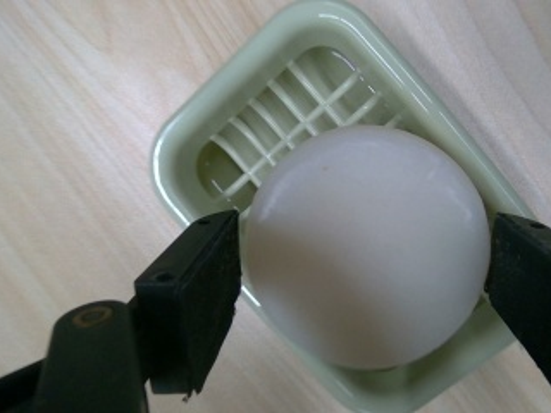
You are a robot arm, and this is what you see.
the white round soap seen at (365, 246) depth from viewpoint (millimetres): 74
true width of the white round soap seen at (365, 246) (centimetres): 5.0
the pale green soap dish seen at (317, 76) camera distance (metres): 0.124
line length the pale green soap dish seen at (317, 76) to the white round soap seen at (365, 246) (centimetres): 7.3
